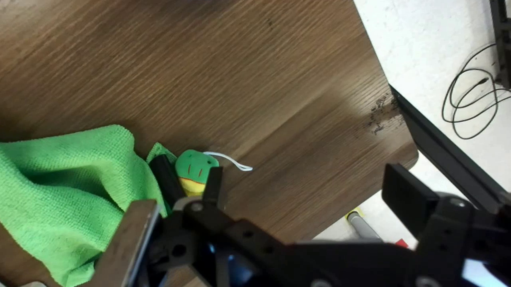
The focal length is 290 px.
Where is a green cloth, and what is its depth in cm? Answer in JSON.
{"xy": [77, 174], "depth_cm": 24.7}
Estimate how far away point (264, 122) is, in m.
0.284
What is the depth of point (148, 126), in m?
0.260
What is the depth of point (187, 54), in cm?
24.3
